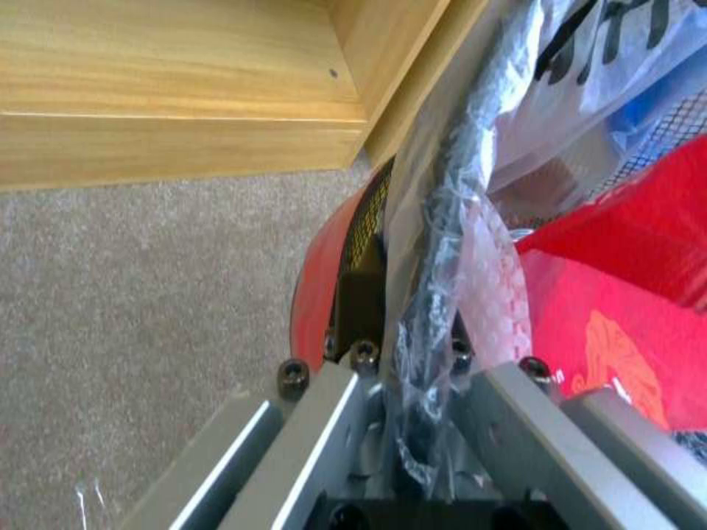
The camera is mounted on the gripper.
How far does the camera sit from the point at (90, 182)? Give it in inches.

approx. 15.5 inches

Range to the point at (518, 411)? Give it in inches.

approx. 2.9 inches

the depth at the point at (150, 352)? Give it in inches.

approx. 14.7 inches

